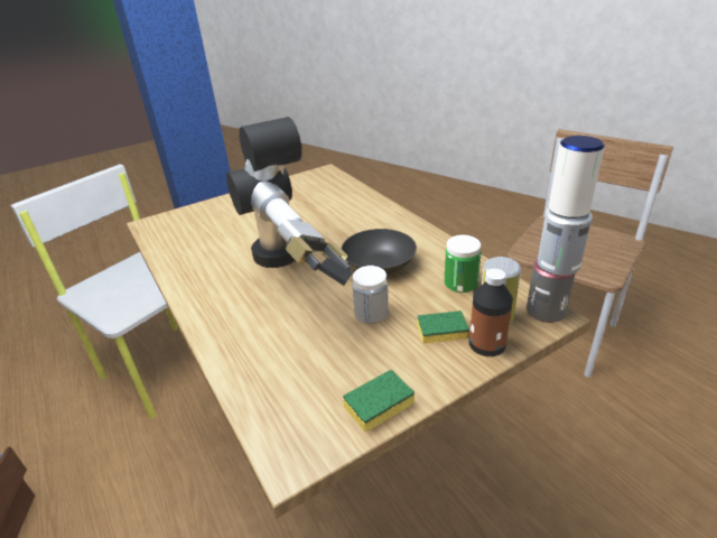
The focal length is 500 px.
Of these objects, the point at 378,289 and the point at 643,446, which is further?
the point at 643,446

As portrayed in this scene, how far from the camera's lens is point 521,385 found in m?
2.025

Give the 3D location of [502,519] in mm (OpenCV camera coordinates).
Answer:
(456, 793, 1573)

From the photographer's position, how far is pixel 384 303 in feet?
3.126

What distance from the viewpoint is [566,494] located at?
1.628 metres

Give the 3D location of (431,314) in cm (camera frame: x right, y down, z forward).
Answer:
(14.0, 8.7, 94.8)

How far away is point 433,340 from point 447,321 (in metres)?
0.048

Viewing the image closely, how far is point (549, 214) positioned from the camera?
84.7 cm

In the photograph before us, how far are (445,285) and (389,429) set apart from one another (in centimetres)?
38.4

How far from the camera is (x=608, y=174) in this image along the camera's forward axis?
198.4cm

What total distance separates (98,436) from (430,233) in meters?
1.563

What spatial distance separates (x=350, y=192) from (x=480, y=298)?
734 millimetres

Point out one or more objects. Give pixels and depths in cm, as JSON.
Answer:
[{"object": "can", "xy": [576, 176], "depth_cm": 78.5}, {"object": "bowl", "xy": [380, 249], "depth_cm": 118.2}, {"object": "jar", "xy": [462, 263], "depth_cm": 99.2}, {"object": "tile", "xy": [335, 271], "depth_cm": 83.9}]

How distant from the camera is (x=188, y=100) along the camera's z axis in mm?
2273

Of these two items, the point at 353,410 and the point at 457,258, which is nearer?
the point at 353,410

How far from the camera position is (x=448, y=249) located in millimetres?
1003

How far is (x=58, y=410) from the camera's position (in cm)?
205.1

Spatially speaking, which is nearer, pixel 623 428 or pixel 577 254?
pixel 577 254
